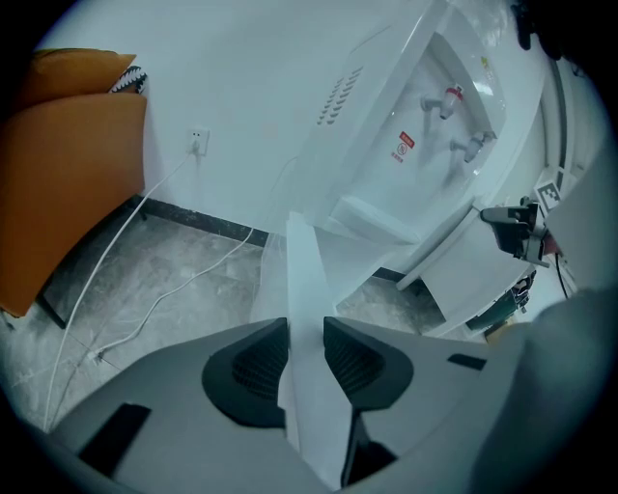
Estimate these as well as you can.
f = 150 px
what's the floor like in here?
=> it's a grey, marbled-looking tile floor.
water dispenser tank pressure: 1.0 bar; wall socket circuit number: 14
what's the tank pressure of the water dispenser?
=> 1.0 bar
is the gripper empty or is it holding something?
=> it's holding something long and white between its fingers.
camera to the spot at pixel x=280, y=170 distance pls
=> 0.455 meters, roughly.
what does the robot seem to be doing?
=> holding a white item near a water dispenser
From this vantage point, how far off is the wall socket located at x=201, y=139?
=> Roughly 0.347 meters.
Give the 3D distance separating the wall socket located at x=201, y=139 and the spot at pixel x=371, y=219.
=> Looks like 0.559 meters.
